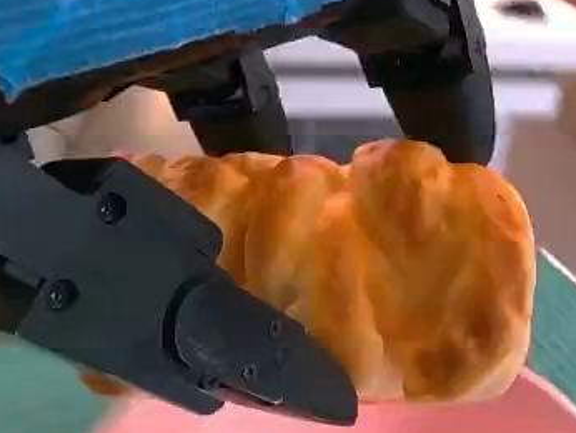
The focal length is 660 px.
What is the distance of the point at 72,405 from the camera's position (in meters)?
0.39

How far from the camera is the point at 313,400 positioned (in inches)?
4.73

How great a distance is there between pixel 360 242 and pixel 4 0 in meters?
0.09

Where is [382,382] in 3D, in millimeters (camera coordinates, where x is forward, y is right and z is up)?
(138, 20, -35)

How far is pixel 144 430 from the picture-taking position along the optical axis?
0.833 ft

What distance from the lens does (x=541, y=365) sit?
1.378 feet

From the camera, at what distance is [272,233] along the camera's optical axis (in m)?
0.13

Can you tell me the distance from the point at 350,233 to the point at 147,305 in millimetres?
56

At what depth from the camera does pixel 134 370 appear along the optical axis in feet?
0.32

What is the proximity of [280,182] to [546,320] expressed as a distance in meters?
0.39

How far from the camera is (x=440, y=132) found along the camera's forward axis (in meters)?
0.14

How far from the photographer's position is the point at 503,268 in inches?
4.98

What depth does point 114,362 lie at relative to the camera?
3.73 inches

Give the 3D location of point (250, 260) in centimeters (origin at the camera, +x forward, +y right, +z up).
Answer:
(13.4, -0.7, -0.9)

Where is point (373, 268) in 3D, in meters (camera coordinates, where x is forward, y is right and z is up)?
(0.137, 0.018, -0.011)
